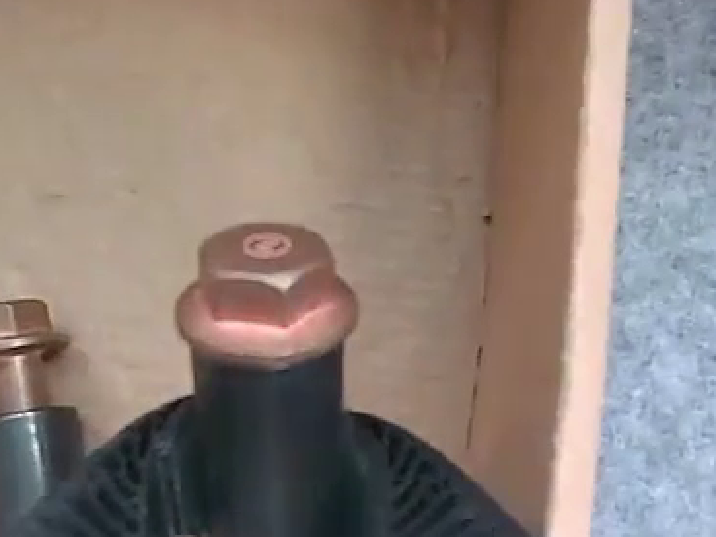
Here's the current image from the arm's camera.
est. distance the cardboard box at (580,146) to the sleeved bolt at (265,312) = 45 mm
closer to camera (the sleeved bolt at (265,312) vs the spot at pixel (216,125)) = the sleeved bolt at (265,312)
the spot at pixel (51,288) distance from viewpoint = 177 mm
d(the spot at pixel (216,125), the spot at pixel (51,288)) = 46 mm
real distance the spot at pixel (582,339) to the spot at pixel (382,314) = 69 mm
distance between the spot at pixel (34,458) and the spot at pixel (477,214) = 93 mm
